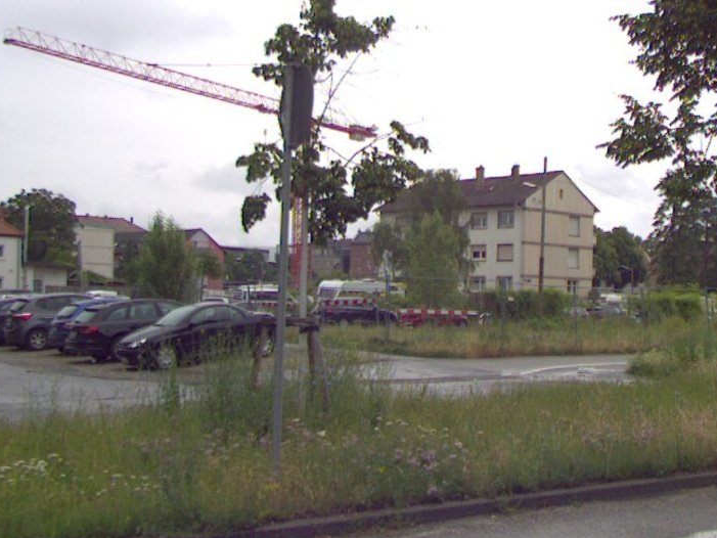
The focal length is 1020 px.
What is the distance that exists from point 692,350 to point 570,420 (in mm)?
11810

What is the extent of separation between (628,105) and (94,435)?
11852 mm

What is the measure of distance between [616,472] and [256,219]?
4.36 m

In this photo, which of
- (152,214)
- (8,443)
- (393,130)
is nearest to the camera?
(8,443)

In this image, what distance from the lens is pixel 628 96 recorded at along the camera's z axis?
55.4 feet

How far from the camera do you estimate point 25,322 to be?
2991 centimetres

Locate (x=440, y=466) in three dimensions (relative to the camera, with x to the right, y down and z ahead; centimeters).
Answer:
(62, 144, 760)

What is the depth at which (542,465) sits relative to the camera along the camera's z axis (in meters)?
8.08

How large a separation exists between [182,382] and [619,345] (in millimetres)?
20549

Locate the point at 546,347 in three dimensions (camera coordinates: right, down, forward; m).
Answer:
(4.95, 1.98, 26.59)

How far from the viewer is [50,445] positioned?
7.66 m

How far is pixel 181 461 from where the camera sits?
291 inches

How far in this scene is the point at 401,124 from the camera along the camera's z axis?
10.4 m

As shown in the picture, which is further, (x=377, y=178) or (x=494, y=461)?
(x=377, y=178)

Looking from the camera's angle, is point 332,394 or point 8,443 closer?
point 8,443

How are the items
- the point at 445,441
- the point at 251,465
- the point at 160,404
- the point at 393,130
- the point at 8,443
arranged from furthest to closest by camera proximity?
the point at 393,130, the point at 160,404, the point at 445,441, the point at 8,443, the point at 251,465

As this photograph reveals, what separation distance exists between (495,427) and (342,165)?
2.96m

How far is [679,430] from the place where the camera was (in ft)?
32.3

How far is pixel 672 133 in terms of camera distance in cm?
1665

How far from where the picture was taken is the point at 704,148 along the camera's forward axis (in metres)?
16.6

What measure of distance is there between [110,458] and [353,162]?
3995mm

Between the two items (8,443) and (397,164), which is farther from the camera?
(397,164)

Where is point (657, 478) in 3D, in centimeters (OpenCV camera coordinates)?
(250, 168, 838)
